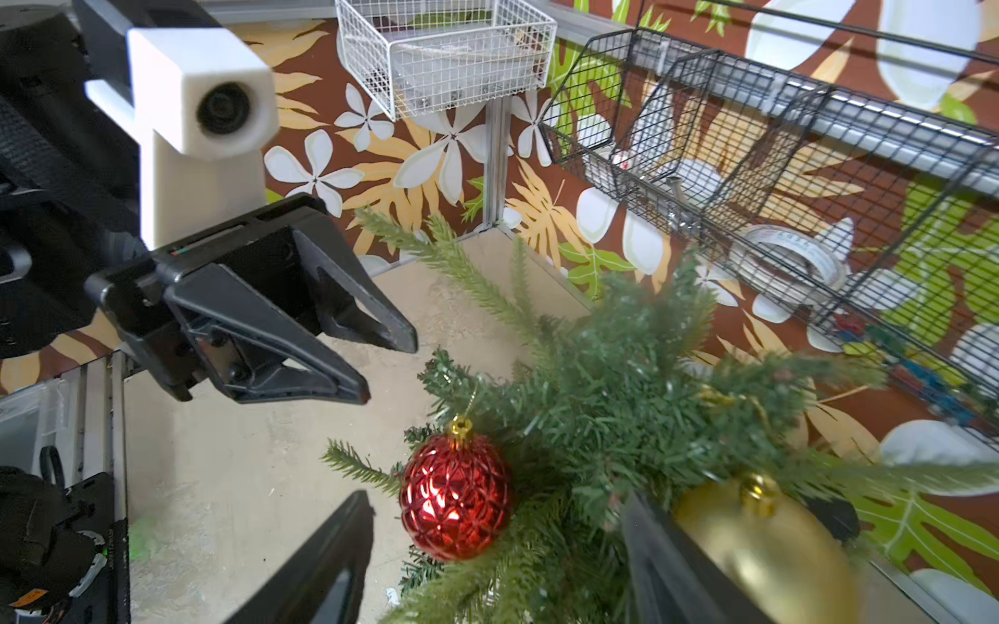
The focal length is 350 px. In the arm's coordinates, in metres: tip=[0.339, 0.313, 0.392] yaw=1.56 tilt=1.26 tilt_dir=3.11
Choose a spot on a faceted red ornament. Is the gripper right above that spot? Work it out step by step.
Faceted red ornament: pixel (456, 495)
Spot straight below the gripper: (485, 583)
Error right in the image ~ -0.015 m
Error up in the image ~ 0.023 m
Image right, in the arm's axes = (cos(yaw), sin(yaw)) = (cos(1.56), sin(1.56)) = (0.011, 1.000)
Image up, in the arm's axes = (-sin(yaw), cos(yaw)) = (-1.000, 0.011)
Move = error right * image right + error up * image up = -0.015 * (0.011, 1.000) + 0.023 * (-1.000, 0.011) = (-0.023, -0.015) m
Goal = tip + move = (0.339, 0.313) + (-0.023, -0.015) = (0.316, 0.298) m
Length of the move = sqrt((-0.023)**2 + (-0.015)**2) = 0.027 m
Lined up (within 0.02 m)? 0.027 >= 0.02, so no
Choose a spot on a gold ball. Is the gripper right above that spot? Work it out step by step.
Gold ball: pixel (771, 547)
Spot straight below the gripper: (485, 583)
Error right in the image ~ 0.092 m
Error up in the image ~ 0.000 m
Image right, in the arm's axes = (cos(yaw), sin(yaw)) = (cos(1.56), sin(1.56)) = (0.011, 1.000)
Image up, in the arm's axes = (-sin(yaw), cos(yaw)) = (-1.000, 0.011)
Move = error right * image right + error up * image up = 0.092 * (0.011, 1.000) + 0.000 * (-1.000, 0.011) = (0.001, 0.092) m
Goal = tip + move = (0.339, 0.313) + (0.001, 0.092) = (0.340, 0.405) m
Length of the move = sqrt(0.001**2 + 0.092**2) = 0.092 m
Lined up (within 0.02 m)? 0.092 >= 0.02, so no
